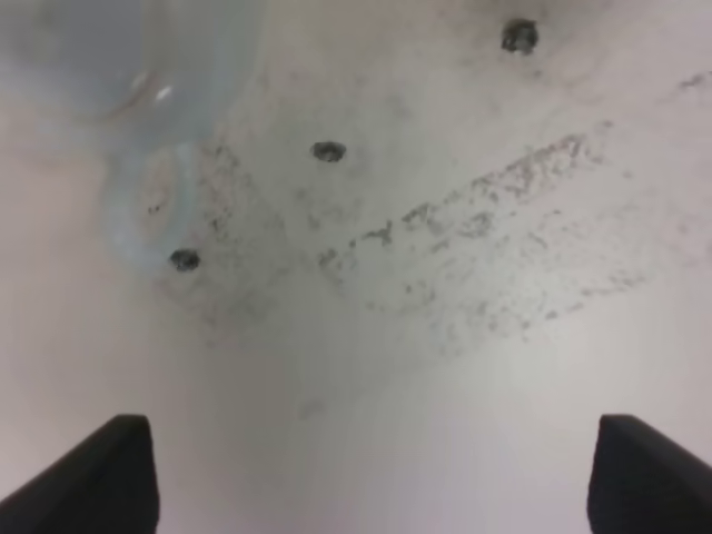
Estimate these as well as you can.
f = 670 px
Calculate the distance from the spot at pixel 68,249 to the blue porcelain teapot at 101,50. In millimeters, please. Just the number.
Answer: 77
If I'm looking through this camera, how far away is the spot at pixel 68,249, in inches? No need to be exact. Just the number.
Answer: 10
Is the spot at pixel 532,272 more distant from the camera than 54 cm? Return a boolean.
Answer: False
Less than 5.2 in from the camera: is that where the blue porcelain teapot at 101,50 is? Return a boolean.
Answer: False
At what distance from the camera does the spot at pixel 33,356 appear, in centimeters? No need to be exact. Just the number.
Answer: 28
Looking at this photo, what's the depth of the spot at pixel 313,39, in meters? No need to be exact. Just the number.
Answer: 0.22
